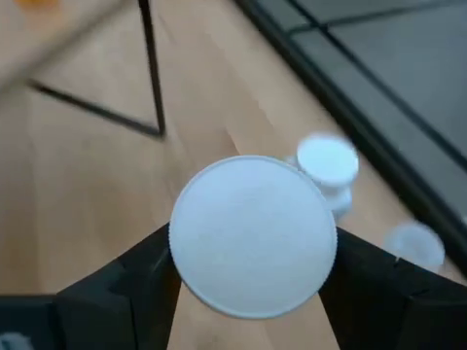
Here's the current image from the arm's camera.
Let's figure out how wide the white cap at (254, 233) is. -> approximately 43 mm
